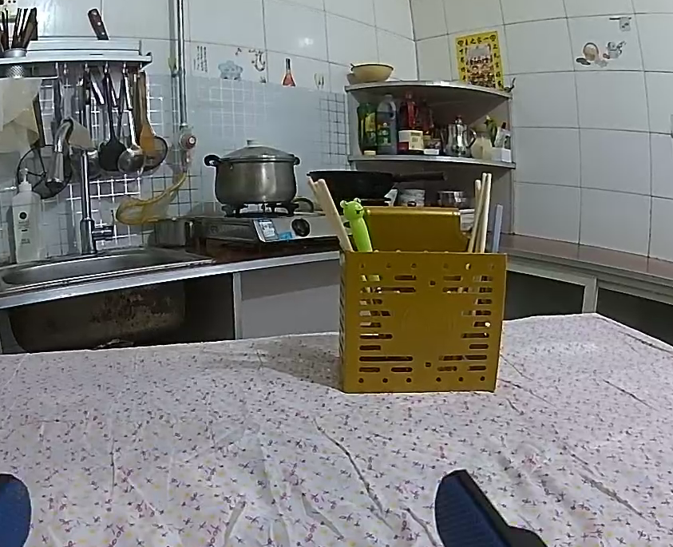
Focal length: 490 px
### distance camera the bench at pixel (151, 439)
In this image, the depth of the bench at pixel (151, 439) is roughly 33.7 cm.

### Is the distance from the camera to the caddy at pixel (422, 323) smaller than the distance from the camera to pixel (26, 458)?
no

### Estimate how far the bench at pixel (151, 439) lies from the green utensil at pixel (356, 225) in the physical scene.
Between the green utensil at pixel (356, 225) and the bench at pixel (151, 439), the distance is 26.4 cm.

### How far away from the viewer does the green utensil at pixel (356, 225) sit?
The camera sees the green utensil at pixel (356, 225) at a depth of 46.5 cm.

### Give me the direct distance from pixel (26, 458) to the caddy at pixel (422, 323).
The direct distance between pixel (26, 458) and the caddy at pixel (422, 323) works out to 35.1 cm.

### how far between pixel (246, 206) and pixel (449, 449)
The distance separating pixel (246, 206) and pixel (449, 449) is roughly 119.6 cm.

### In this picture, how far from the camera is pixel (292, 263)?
The depth at pixel (292, 263) is 127.5 cm.

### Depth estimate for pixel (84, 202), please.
In this image, the depth of pixel (84, 202) is roughly 130.3 cm.

